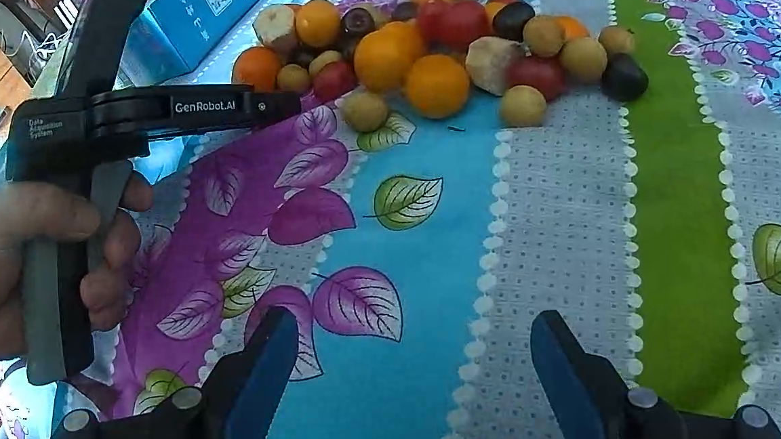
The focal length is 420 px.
Question: If I add a logo on one half, which half makes it overlap the brown round fruit @ (545, 36), left or right?
Answer: right

Question: If the image were cropped to keep only x < width / 2, would the brown round fruit @ (545, 36) be cut out?
Answer: yes

